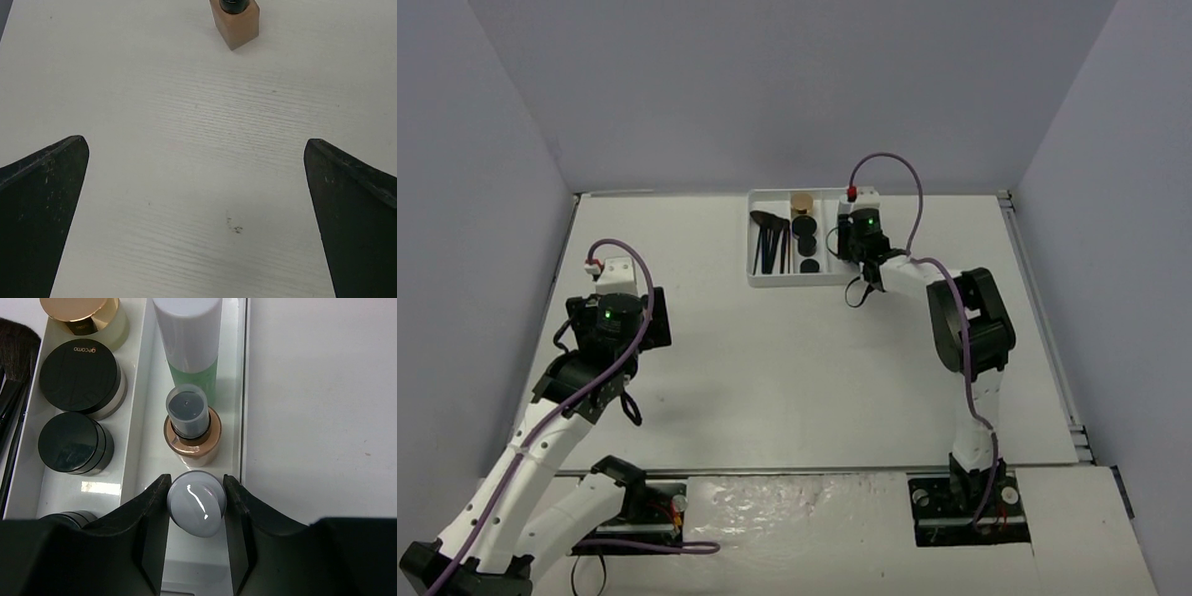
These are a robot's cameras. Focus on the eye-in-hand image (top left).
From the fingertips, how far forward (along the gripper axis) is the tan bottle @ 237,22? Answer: Approx. 157 millimetres.
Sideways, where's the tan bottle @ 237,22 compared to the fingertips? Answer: 27 millimetres right.
